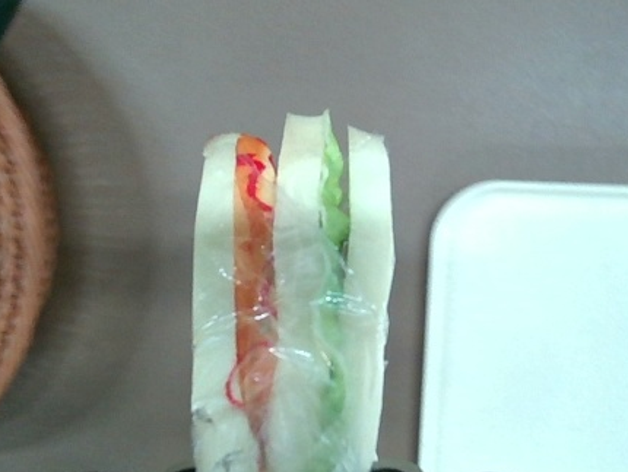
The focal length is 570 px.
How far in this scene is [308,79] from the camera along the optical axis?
30.9 cm

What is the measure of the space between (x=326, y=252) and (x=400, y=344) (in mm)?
193

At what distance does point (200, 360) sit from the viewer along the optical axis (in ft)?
0.43

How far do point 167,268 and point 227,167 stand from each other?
202 mm

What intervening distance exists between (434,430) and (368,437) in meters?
0.21

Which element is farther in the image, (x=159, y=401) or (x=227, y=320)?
(x=159, y=401)

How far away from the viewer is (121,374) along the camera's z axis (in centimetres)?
35.4

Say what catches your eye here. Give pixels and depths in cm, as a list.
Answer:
- sandwich (294,363): 12.7 cm

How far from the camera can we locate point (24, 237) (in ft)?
0.94

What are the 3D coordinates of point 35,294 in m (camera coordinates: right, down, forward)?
(-0.140, 0.030, 0.292)

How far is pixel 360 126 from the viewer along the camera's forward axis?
1.007 feet

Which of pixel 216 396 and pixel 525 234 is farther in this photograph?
pixel 525 234

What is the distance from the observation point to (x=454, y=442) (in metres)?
0.31

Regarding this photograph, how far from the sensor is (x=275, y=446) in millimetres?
119

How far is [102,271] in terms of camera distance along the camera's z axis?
347mm

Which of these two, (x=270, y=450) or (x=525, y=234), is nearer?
(x=270, y=450)

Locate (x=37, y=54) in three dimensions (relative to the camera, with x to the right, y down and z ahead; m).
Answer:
(-0.160, -0.105, 0.339)

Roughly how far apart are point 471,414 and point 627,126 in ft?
0.57
